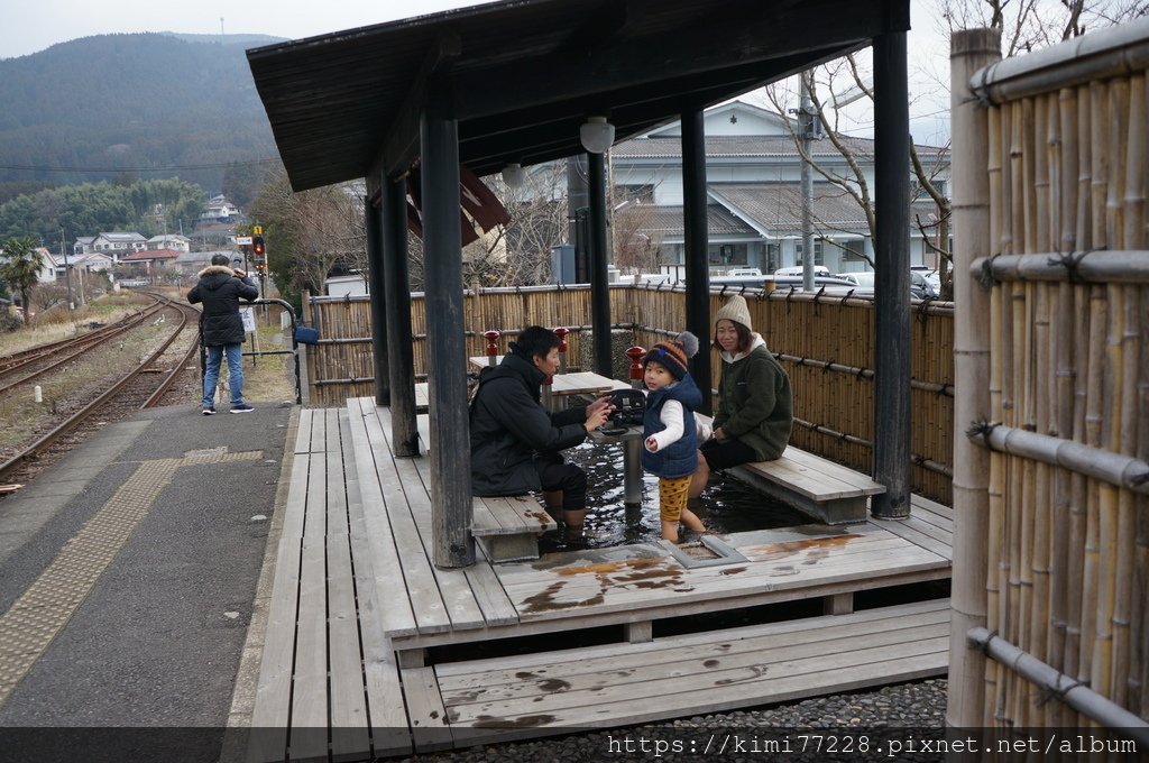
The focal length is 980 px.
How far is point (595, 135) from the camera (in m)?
7.207
